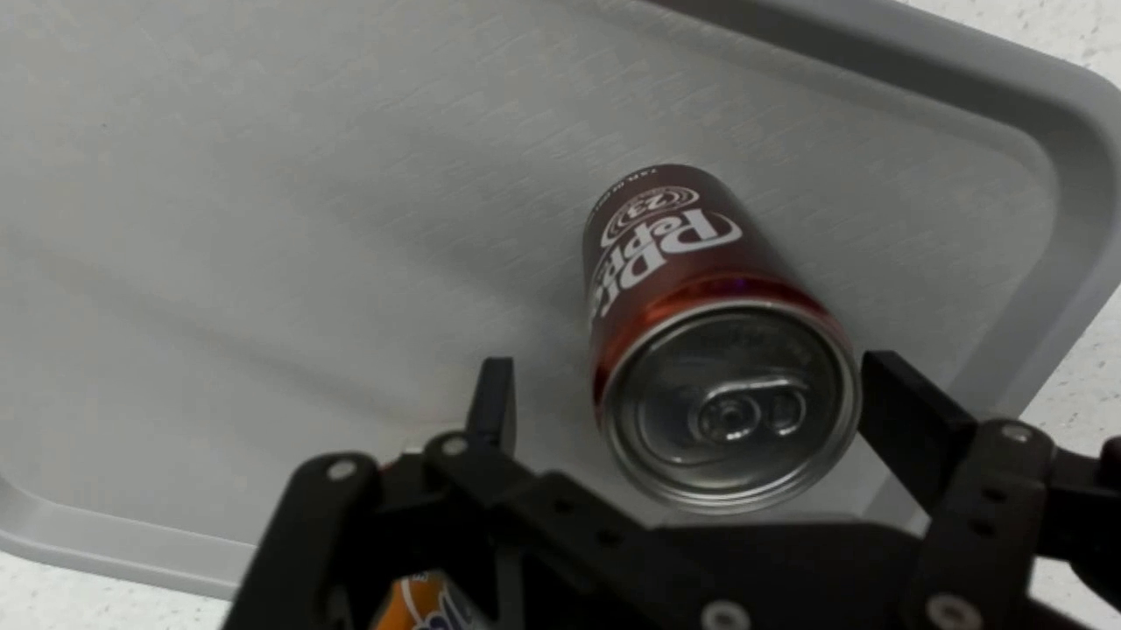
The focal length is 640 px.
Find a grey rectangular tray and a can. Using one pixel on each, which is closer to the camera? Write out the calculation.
Grey rectangular tray: at (305, 176), depth ≈ 21.7 cm
Can: at (725, 383), depth ≈ 13.1 cm
Depths: 13.1 < 21.7
Closer: can
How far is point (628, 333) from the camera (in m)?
0.132
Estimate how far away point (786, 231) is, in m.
0.226
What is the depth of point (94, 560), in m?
0.279
